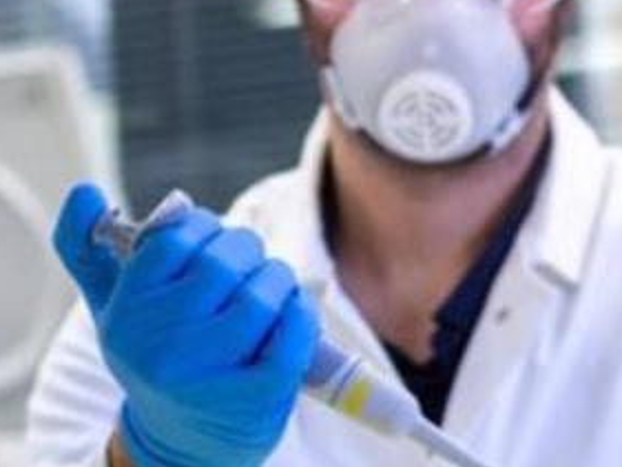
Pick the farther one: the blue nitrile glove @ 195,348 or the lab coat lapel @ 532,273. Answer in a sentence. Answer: Comparing the lab coat lapel @ 532,273 and the blue nitrile glove @ 195,348, the more distant object is the lab coat lapel.
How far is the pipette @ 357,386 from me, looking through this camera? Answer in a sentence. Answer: The pipette @ 357,386 has a depth from the camera of 135.4 centimeters.
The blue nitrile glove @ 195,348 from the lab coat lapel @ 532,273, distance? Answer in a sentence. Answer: The segment joining the blue nitrile glove @ 195,348 and the lab coat lapel @ 532,273 has a length of 42.2 centimeters.
